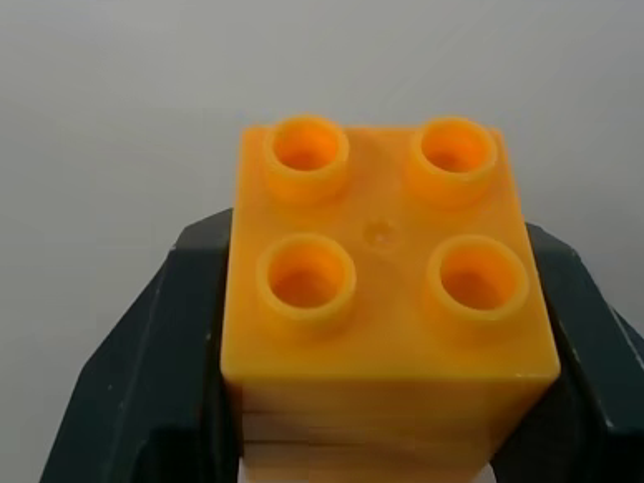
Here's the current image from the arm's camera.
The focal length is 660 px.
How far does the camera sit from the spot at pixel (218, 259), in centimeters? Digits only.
7.4
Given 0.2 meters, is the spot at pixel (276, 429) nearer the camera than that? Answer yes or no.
yes
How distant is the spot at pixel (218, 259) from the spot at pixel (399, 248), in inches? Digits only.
0.8
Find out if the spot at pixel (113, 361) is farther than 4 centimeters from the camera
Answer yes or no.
yes
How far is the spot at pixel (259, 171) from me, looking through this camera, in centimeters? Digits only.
7.5
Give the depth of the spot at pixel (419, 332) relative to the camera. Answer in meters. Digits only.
0.065
